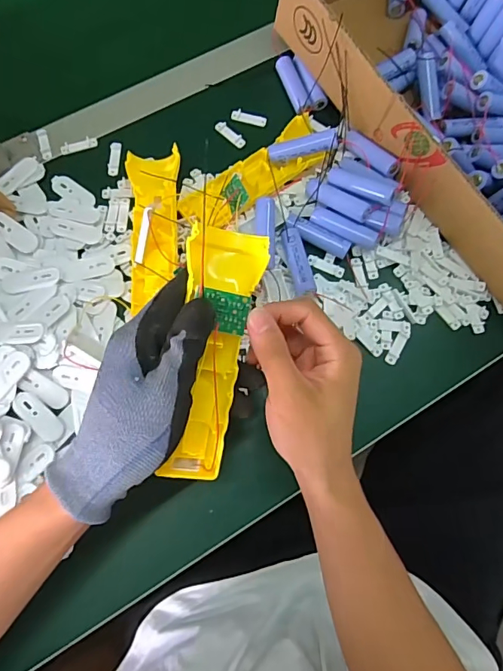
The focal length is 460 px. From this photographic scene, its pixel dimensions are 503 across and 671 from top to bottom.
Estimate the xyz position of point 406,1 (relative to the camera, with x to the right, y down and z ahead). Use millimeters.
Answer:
(162, -349, 471)

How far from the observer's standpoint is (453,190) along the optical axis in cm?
38.9

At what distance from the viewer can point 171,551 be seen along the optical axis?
38.6 cm

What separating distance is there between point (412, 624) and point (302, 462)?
15.9 centimetres

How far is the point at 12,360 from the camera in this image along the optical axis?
0.38 m

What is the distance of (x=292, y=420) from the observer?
11.36 inches

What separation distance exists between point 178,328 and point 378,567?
21.5 centimetres

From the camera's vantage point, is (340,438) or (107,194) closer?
(340,438)

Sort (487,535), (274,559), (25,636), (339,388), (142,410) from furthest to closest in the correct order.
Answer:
1. (487,535)
2. (274,559)
3. (25,636)
4. (339,388)
5. (142,410)

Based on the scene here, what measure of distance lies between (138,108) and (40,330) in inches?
10.17

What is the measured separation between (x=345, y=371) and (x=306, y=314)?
45 millimetres

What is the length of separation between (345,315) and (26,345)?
10.84 inches

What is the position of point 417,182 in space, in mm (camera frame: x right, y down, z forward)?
(151, -139, 415)

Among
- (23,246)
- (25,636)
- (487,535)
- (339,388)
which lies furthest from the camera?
(487,535)

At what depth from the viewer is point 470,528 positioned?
520 millimetres

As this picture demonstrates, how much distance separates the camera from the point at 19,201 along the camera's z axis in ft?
1.44

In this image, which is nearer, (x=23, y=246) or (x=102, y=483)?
(x=102, y=483)

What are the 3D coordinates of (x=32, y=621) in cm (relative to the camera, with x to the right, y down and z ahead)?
(-16.4, 21.5, 35.2)

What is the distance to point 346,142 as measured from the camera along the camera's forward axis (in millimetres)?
454

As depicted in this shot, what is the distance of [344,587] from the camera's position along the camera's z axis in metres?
0.34

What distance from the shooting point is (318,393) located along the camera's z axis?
0.29m

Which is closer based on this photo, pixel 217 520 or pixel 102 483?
pixel 102 483

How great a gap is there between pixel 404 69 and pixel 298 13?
0.12 meters
